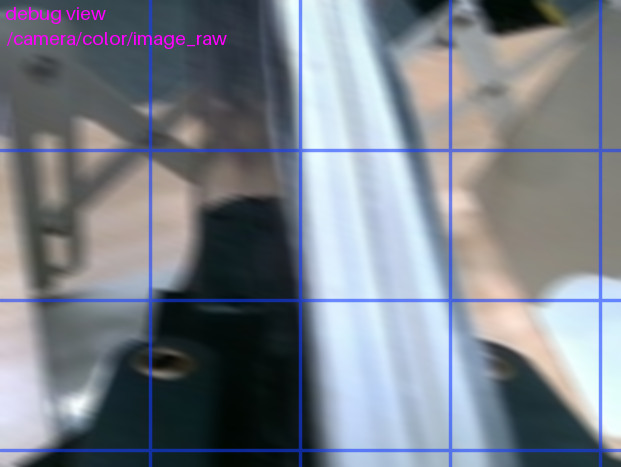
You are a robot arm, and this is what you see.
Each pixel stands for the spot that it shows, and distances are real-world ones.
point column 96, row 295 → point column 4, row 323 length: 1.7 in
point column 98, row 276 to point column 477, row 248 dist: 8.2 in
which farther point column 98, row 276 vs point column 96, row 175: point column 98, row 276
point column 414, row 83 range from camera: 18.0 in
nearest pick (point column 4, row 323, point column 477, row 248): point column 4, row 323
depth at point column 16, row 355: 11.7 in
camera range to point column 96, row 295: 12.6 in
